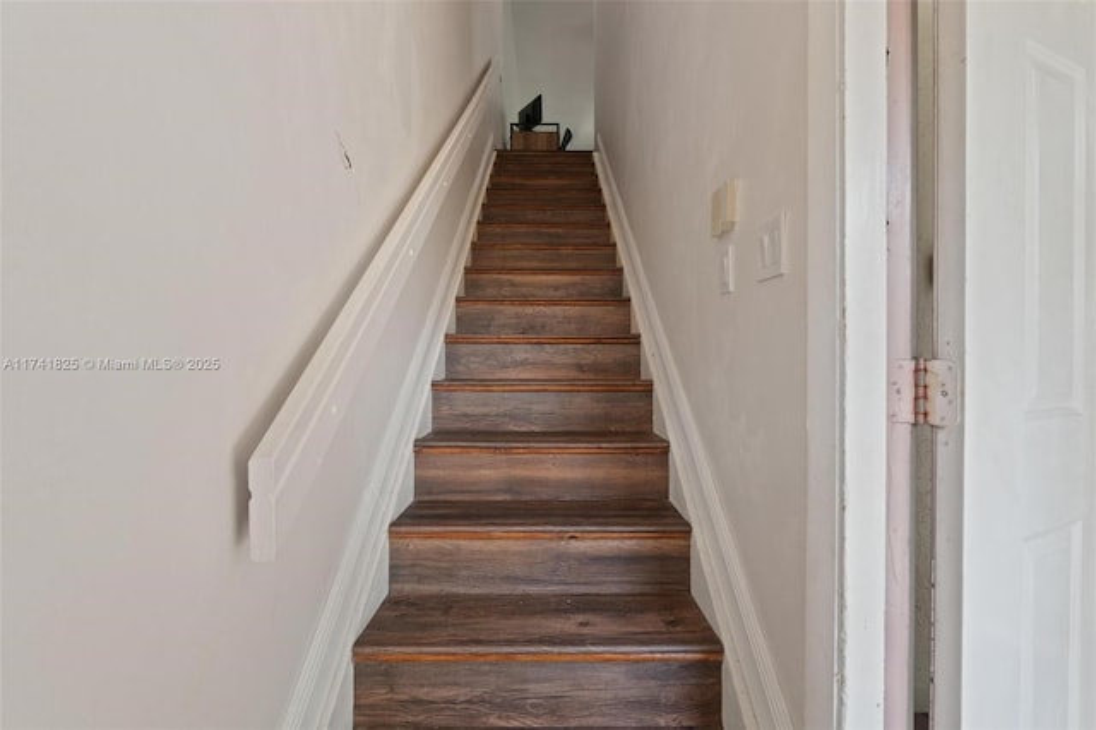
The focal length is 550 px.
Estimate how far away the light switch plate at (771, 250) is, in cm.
97.5
